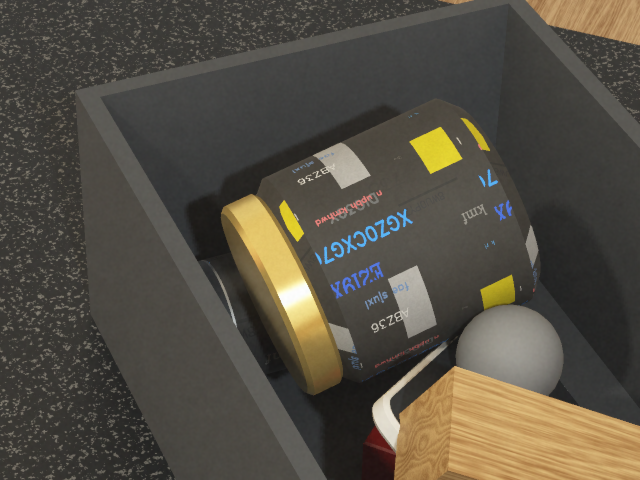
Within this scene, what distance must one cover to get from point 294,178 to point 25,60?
32.9 cm

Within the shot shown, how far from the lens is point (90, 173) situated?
829mm

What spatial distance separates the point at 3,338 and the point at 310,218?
7.94 inches

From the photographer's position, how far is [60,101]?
3.336 feet

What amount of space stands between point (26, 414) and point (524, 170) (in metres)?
0.24

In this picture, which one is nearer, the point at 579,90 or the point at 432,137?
the point at 432,137

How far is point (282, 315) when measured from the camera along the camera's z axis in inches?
28.96

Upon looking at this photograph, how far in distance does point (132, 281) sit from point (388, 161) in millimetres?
123

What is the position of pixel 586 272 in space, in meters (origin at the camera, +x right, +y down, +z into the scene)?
(0.113, 0.014, 0.867)

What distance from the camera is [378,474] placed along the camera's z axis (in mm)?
784

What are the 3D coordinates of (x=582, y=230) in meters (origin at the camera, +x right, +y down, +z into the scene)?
(0.111, -0.004, 0.861)

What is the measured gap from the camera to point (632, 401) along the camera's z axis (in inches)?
33.66

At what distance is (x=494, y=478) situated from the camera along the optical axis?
2.181ft

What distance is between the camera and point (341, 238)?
28.95 inches

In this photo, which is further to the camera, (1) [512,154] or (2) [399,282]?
(1) [512,154]

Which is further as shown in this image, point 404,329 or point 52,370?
point 52,370

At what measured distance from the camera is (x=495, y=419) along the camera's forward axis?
2.219ft
